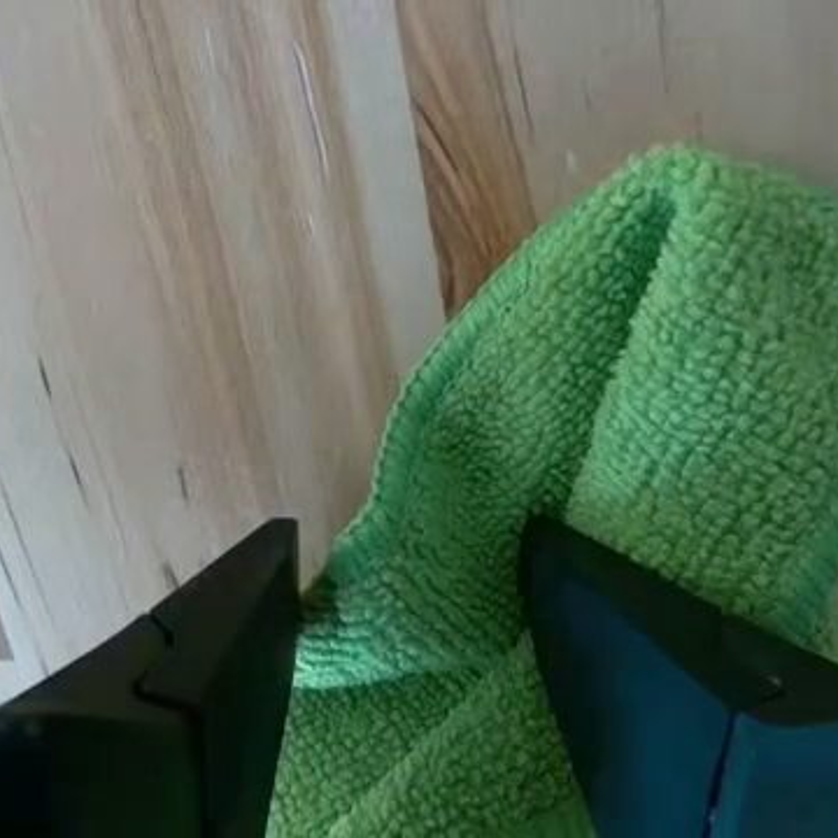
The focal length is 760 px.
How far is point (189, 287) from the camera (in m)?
0.106
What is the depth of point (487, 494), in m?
0.100
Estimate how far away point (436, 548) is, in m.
0.102
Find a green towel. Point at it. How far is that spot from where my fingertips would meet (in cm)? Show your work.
Where the fingertips would meet: pixel (424, 557), depth ≈ 11.0 cm
Green towel: pixel (657, 394), depth ≈ 8.9 cm
Forward = object depth − fingertip depth = 8.9 − 11.0 = -2.1 cm
Right of the fingertips ≈ 2.6 cm
Down from the fingertips ≈ -2.3 cm
Distance = √(forward² + right² + down²) = √((-2.1)² + 2.6² + (-2.3)²) = 4.1 cm
